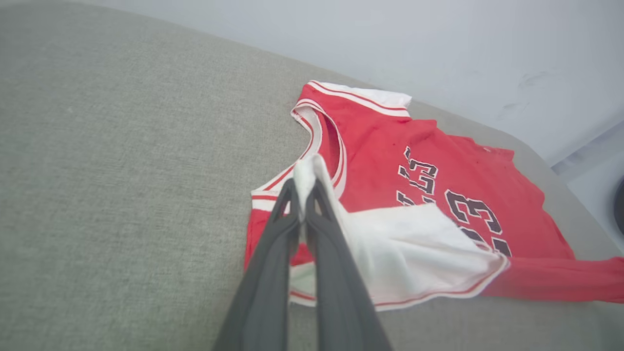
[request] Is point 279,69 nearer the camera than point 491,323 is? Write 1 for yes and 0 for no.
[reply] 0
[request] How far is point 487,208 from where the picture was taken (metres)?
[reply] 0.314
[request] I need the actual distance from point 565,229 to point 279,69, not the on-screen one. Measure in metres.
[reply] 0.525
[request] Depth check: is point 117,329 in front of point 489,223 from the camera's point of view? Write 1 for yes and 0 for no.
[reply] 1
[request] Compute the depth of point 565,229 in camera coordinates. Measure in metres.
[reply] 0.361
